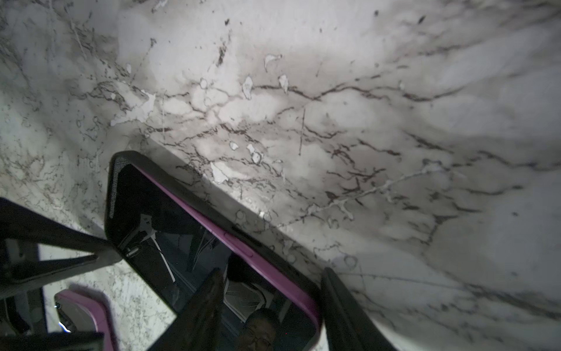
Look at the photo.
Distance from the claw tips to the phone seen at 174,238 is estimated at 6.4 cm.
